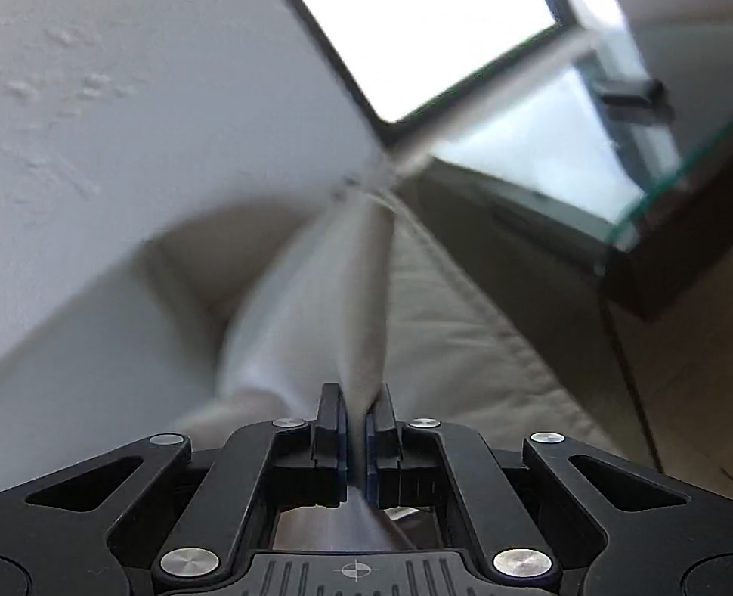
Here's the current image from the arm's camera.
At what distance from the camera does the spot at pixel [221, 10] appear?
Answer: Approximately 68.7 centimetres
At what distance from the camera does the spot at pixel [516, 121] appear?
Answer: Approximately 78.3 centimetres
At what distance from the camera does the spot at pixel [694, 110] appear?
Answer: Approximately 51.5 centimetres
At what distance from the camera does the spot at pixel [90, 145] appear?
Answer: Approximately 71.2 centimetres
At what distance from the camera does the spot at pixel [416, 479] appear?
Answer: Approximately 9.4 centimetres
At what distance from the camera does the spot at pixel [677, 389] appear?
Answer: Approximately 76.7 centimetres
